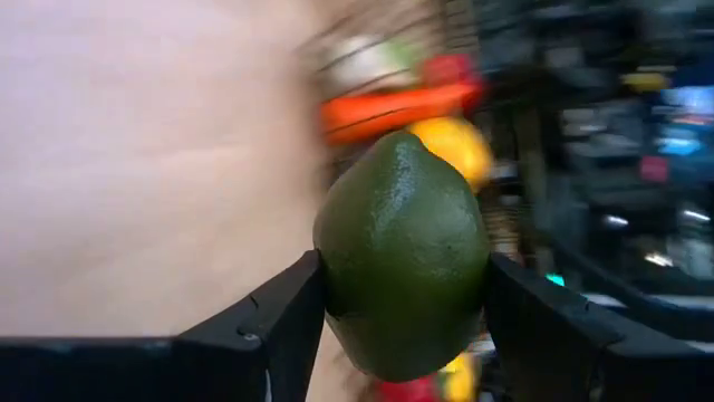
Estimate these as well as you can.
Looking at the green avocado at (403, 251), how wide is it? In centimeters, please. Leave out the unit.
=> 4.3
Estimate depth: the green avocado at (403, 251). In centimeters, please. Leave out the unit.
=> 8.5
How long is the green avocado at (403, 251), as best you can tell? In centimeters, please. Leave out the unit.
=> 6.5
